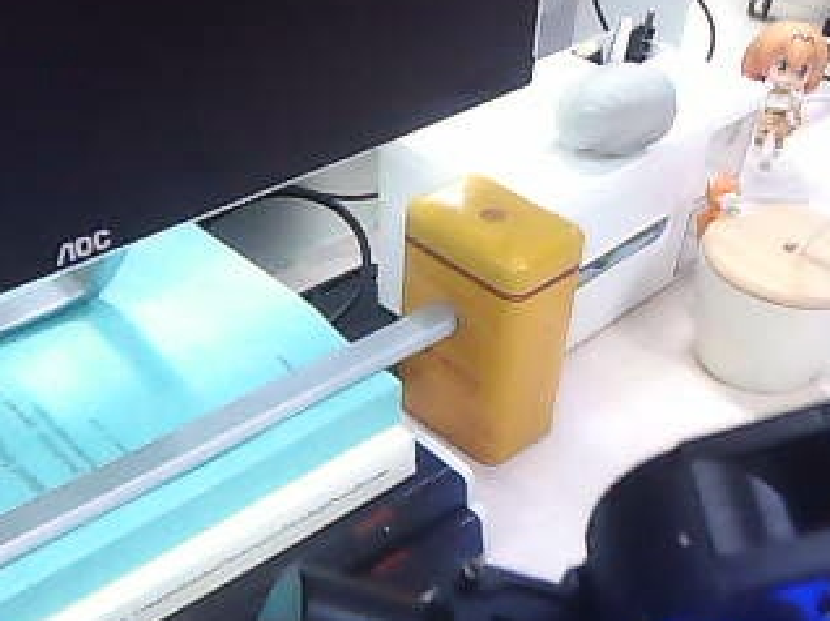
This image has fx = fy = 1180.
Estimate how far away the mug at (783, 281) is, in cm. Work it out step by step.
Physical span ≈ 11.0 cm
Opposite edges: (759, 207), (815, 378)
Span in pixels = sqrt((815 - 759)^2 + (378 - 207)^2) = 180 px
Distance = focal length * physical span / span in pixels = 1180 * 11.0 / 180 = 72.1 cm
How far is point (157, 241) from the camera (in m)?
0.63
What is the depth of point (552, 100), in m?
0.73
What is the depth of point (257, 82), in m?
0.47
